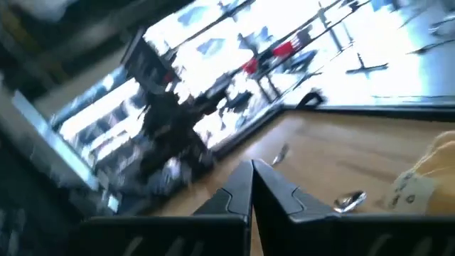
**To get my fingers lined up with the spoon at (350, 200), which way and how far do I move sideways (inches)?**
6.1 inches to the right, roughly.

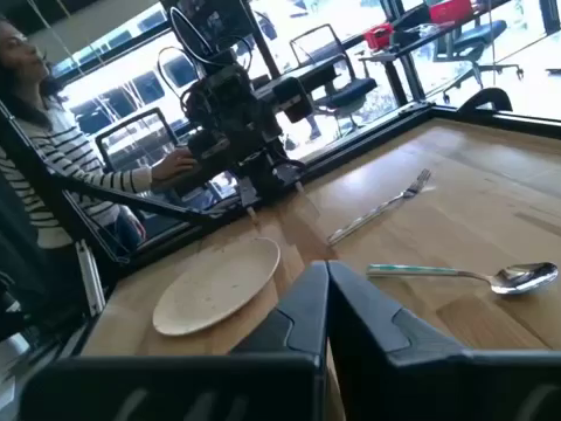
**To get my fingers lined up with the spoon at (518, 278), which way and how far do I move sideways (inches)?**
6.8 inches to the right, roughly.

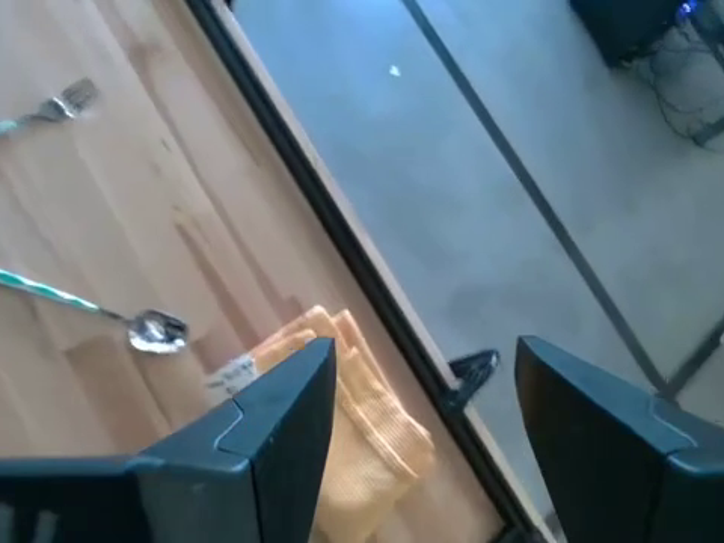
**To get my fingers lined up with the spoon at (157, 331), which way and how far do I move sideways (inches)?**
8.7 inches to the left, roughly.

